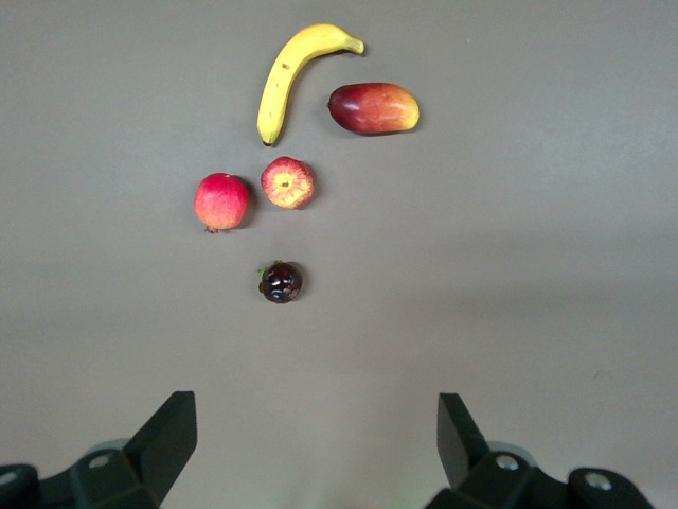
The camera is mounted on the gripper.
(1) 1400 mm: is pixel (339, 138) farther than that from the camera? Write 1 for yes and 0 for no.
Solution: 0
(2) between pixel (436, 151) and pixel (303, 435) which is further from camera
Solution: Pixel (303, 435).
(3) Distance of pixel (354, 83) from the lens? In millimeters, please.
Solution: 582 mm.
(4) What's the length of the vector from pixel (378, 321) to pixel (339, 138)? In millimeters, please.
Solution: 282 mm.
